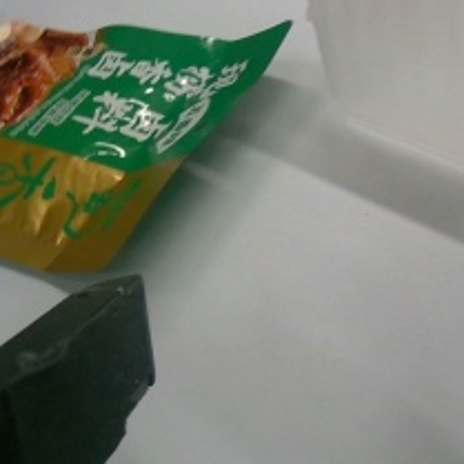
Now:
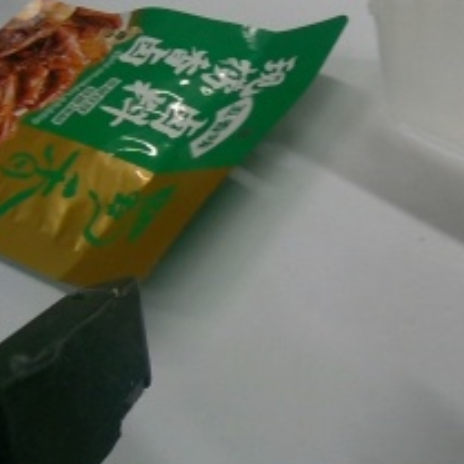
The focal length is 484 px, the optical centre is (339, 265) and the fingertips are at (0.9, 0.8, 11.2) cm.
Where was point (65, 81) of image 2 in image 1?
[38, 96]
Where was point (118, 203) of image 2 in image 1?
[94, 200]
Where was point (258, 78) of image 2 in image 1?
[215, 82]
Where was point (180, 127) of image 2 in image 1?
[147, 131]
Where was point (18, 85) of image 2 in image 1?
out of view
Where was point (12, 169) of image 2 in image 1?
out of view
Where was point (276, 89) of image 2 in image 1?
[229, 89]
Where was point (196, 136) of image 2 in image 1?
[161, 137]
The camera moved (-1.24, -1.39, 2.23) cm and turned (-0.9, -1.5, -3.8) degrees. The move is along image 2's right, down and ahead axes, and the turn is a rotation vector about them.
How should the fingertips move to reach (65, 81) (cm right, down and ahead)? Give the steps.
Match in image 1: (38, 96)
Lens distortion: small
Without the rotation = (38, 96) rotated by (0.9, 1.5, 3.8) degrees = (65, 71)
Disparity in y = 71 - 81 = -10 px
Pixels from centre = 71 - 265 = -194 px
Depth = (focal length * move down - pixels from centre * move ahead) / disparity = (484 * (-1.39) - (-194) * 2.23) / (-10) = (-672.76 - (-432.62)) / (-10) = -240.14 / (-10) = 24.0 cm
Right of the camera ~ -13.8 cm
Down from the camera ~ -9.3 cm
Offset = (right, down, depth) - fingertips = (-13.8, -9.3, 24.0) - (0.9, 0.8, 11.2) = (-14.7, -10.1, 12.8) cm
Between the fingers? no
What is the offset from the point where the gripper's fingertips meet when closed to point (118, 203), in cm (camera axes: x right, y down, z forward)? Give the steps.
Match in image 1: (94, 200)
Lens distortion: small
Without the rotation = (94, 200) rotated by (0.9, 1.5, 3.8) degrees = (114, 178)
Disparity in y = 178 - 203 = -25 px
Pixels from centre = 178 - 265 = -87 px
Depth = (focal length * move down - pixels from centre * move ahead) / disparity = (484 * (-1.39) - (-87) * 2.23) / (-25) = (-672.76 - (-194.01)) / (-25) = -478.75 / (-25) = 19.1 cm
Right of the camera = (x - centre x) * depth / focal length = (118 - 339) * 19.1 / 484 = -8.7 cm
Down from the camera = (y - centre y) * depth / focal length = (203 - 265) * 19.1 / 484 = -2.4 cm
Offset = (right, down, depth) - fingertips = (-8.7, -2.4, 19.1) - (0.9, 0.8, 11.2) = (-9.6, -3.2, 7.9) cm
Between the fingers? no
